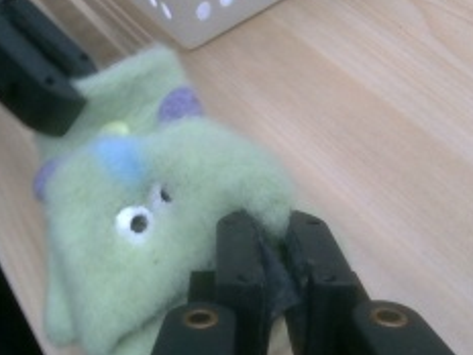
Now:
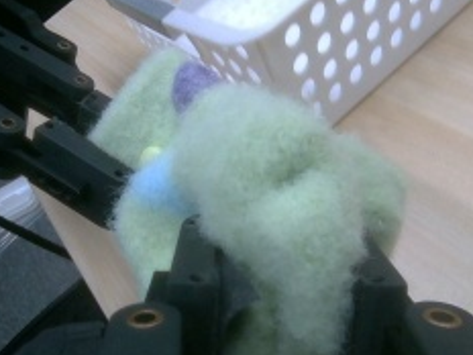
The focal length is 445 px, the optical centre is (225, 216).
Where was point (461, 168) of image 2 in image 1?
[321, 89]
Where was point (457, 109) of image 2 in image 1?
[330, 40]
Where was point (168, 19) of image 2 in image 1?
out of view
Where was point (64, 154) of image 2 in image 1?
moved
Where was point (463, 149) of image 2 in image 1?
[327, 74]
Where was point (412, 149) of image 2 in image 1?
[285, 67]
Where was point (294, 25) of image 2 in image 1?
out of view
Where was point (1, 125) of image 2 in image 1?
moved
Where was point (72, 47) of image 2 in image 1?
moved
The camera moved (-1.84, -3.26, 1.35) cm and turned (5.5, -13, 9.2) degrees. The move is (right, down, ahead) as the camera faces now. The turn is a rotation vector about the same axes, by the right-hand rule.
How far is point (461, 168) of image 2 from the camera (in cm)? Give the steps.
Same point in image 1: (321, 89)
Lens distortion: small
Corrected for the turn = (321, 89) rotated by (-5.5, 13, -9.2) degrees = (410, 104)
Disparity in y = 104 - 168 = -64 px
Pixels from centre = 104 - 216 = -112 px
Depth = (focal length × move down - pixels from centre × move ahead) / disparity = (445 × (-3.26) - (-112) × 1.35) / (-64) = (-1450.7 - (-151.2)) / (-64) = -1299.5 / (-64) = 20.3 cm
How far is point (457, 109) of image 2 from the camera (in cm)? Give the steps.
Same point in image 1: (330, 40)
Lens distortion: small
Corrected for the turn = (330, 40) rotated by (-5.5, 13, -9.2) degrees = (410, 53)
Disparity in y = 53 - 109 = -56 px
Pixels from centre = 53 - 216 = -163 px
Depth = (focal length × move down - pixels from centre × move ahead) / disparity = (445 × (-3.26) - (-163) × 1.35) / (-56) = (-1450.7 - (-220.05)) / (-56) = -1230.65 / (-56) = 22.0 cm
